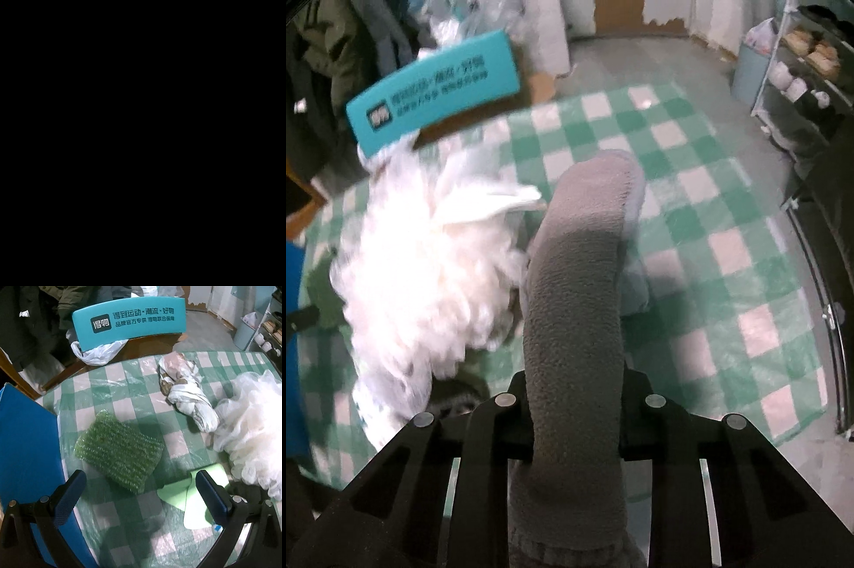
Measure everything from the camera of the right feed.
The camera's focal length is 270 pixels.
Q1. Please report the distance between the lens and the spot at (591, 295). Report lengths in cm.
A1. 8.7 centimeters

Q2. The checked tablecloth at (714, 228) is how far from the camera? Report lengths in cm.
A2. 20.4 centimeters

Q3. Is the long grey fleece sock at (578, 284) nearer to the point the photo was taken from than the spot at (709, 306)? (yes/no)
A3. Yes

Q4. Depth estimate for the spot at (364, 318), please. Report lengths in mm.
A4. 128 millimeters

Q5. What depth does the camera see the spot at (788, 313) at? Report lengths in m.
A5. 0.164 meters

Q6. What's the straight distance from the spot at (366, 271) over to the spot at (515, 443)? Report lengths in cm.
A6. 13.5 centimeters

